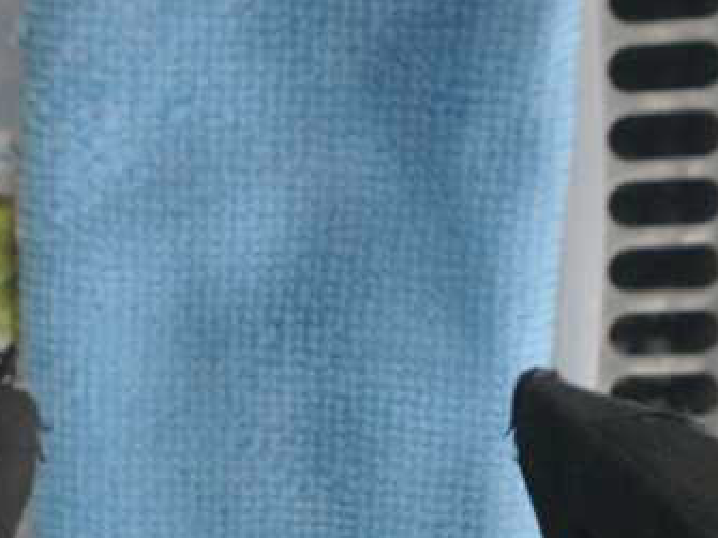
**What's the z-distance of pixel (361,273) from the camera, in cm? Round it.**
20 centimetres

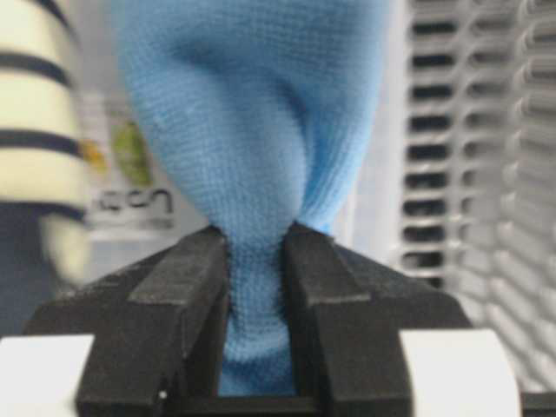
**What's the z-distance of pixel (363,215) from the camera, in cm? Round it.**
21 centimetres

